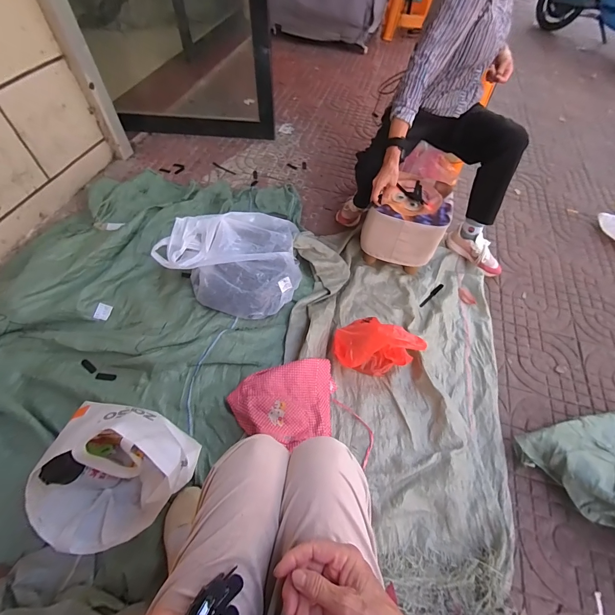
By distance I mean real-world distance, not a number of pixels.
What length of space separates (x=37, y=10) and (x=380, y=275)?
1410mm

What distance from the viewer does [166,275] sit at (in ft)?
3.596

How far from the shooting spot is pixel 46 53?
3.619 feet

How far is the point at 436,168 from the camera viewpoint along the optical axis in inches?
44.87

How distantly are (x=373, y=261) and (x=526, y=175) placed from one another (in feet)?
3.214

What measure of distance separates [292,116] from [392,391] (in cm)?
151.9

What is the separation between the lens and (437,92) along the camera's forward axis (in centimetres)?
103.1

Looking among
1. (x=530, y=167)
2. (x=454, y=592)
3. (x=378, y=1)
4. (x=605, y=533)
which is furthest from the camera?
(x=378, y=1)

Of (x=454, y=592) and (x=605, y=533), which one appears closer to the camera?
(x=454, y=592)

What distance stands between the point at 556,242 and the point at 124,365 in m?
1.584

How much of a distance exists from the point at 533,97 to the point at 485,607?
248.7cm

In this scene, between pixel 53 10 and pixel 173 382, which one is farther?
pixel 53 10

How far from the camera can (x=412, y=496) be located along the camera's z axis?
0.773m

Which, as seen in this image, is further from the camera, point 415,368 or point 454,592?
point 415,368

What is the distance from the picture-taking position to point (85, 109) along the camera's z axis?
4.071ft

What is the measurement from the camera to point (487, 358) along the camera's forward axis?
39.17 inches

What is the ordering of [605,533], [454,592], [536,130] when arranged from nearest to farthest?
[454,592] → [605,533] → [536,130]

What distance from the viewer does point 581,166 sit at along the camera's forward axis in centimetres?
158.4

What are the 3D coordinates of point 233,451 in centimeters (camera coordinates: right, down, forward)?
(-10.9, 21.1, 48.1)

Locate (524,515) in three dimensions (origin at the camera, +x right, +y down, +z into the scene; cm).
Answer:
(52.1, 50.0, 78.6)

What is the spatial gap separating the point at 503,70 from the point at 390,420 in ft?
3.680

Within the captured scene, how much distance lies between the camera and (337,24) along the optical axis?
206.4 cm

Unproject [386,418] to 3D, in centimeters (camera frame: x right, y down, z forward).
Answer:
(21.3, 30.1, 89.0)
